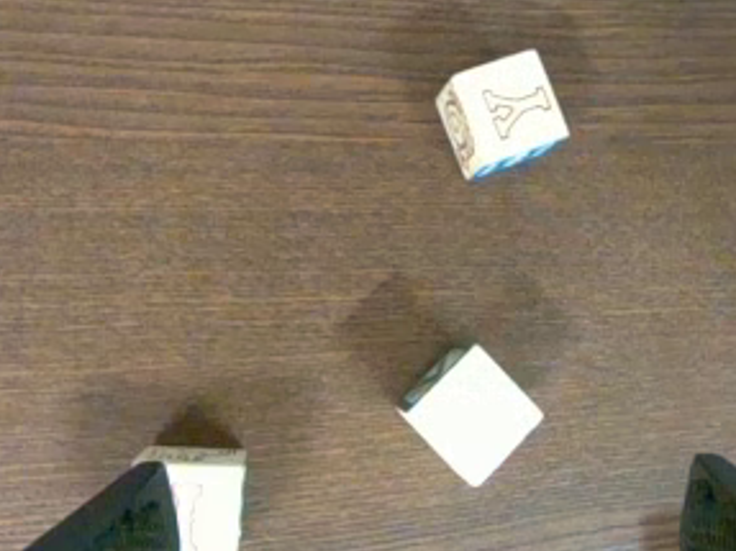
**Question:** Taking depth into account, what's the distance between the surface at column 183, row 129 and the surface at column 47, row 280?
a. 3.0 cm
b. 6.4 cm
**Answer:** b

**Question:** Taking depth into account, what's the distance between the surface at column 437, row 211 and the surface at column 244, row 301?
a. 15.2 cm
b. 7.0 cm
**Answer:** b

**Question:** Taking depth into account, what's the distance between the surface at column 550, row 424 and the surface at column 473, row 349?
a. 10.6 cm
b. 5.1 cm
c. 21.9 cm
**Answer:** b

